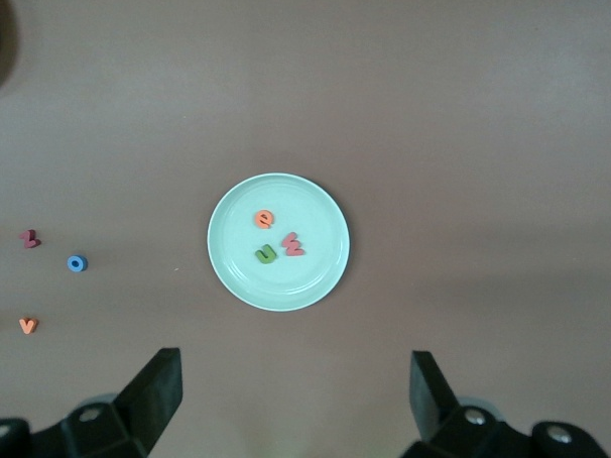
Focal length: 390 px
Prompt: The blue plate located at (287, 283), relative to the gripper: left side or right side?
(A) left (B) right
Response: (A) left

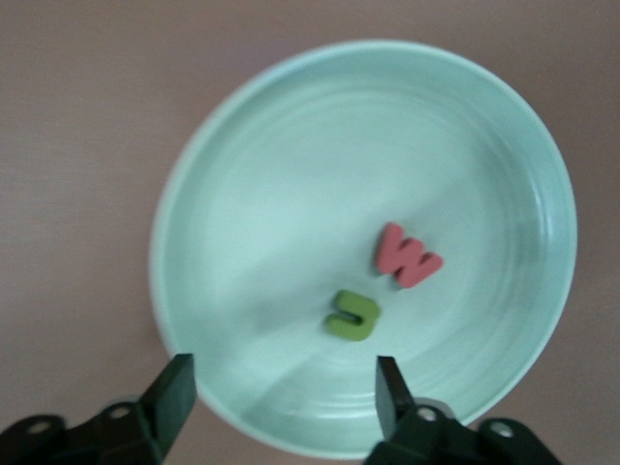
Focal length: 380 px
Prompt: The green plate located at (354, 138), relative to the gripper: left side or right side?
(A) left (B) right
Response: (B) right

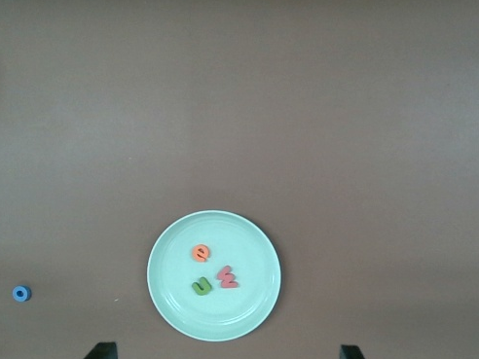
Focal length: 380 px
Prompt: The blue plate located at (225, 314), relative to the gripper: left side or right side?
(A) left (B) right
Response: (A) left

